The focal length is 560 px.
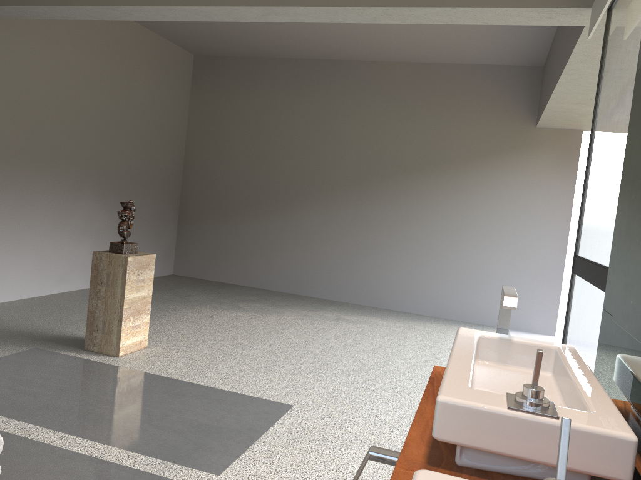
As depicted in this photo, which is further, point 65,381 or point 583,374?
point 65,381

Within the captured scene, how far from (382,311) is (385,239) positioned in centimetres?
87

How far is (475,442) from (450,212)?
18.6 ft

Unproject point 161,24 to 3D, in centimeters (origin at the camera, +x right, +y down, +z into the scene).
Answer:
(-179, -237, 625)

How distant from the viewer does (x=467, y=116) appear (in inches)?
255

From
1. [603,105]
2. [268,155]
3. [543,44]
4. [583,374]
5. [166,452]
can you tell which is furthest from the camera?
[268,155]

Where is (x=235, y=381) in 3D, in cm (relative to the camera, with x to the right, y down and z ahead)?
(-55, 95, 357)

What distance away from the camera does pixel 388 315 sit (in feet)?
21.0

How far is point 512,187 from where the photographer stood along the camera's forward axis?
20.8 ft

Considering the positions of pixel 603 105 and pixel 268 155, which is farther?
pixel 268 155

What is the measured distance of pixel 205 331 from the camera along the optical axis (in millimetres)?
4746

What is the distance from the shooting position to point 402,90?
6682 mm

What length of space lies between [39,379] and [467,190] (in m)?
4.87

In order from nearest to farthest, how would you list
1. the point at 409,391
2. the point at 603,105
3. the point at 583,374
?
1. the point at 583,374
2. the point at 409,391
3. the point at 603,105

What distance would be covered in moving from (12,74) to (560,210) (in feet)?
18.5

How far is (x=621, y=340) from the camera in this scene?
139cm

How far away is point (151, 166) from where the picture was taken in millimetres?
6872

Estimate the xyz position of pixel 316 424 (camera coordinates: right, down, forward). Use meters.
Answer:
(-0.02, 1.04, 3.02)

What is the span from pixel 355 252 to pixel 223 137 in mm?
2355

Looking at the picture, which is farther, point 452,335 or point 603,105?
point 603,105

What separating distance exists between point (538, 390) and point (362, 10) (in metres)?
2.64

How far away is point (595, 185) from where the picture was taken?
3845 mm

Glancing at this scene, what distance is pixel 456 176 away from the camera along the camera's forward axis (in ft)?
21.4
